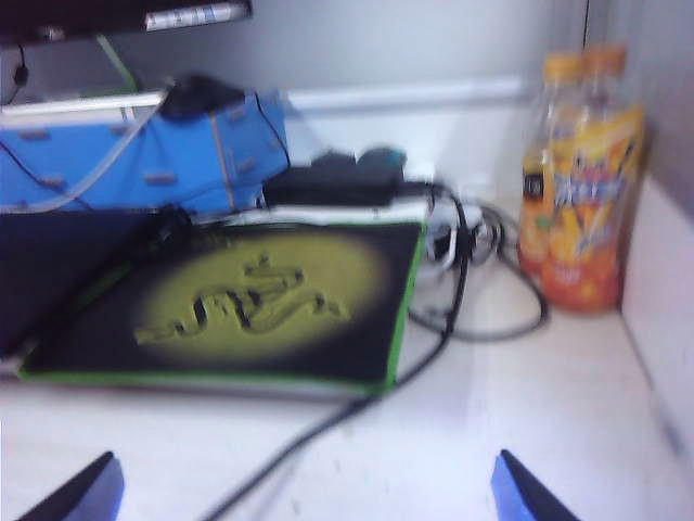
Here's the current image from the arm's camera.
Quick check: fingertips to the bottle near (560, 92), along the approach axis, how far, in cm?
approx. 38 centimetres
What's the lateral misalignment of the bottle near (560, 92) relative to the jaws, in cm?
right 18 centimetres
